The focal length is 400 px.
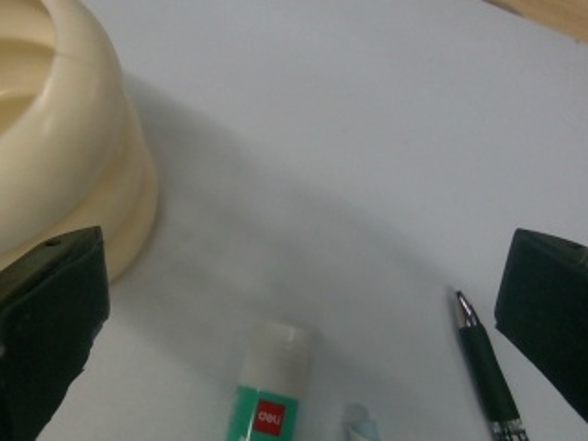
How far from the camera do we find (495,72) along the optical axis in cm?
25.8

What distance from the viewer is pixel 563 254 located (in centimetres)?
7.8

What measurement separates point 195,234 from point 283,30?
144 millimetres

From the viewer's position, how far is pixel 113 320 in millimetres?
170

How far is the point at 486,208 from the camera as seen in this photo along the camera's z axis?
0.716ft

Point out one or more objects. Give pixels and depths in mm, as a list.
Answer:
- green-and-white glue stick (267, 394): 149 mm

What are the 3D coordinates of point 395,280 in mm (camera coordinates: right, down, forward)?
(48, 29, 196)

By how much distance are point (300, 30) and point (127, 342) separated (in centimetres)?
20.6

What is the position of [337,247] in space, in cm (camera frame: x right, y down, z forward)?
(2.1, 1.3, 19.8)

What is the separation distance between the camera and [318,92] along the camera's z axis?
23.4 cm

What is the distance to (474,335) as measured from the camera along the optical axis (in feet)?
0.597

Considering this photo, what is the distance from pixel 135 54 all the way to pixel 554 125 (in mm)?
250

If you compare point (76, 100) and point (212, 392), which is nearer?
point (76, 100)

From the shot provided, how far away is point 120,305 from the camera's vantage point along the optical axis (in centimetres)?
17.3

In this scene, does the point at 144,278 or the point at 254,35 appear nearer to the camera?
the point at 144,278

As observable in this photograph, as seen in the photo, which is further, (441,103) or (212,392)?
(441,103)

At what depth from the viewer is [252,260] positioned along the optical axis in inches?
7.47

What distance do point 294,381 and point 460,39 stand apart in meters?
0.235
